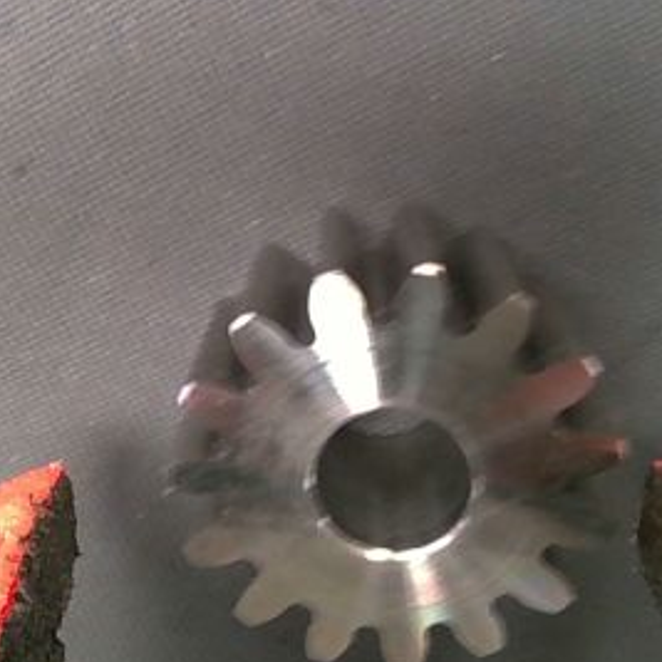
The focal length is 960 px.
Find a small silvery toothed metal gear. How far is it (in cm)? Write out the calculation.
Pixel: (380, 447)
Edges: (318, 661), (468, 233)
Size in pixels = √((468 - 318)² + (661 - 233)²) = 454 px
Actual size ≈ 4.7 cm
Depth = focal length × actual size / size in pixels = 960 × 4.7 / 454 = 9.9 cm
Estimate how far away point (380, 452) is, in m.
0.097
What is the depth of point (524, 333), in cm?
8.2
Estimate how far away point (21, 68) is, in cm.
10.4
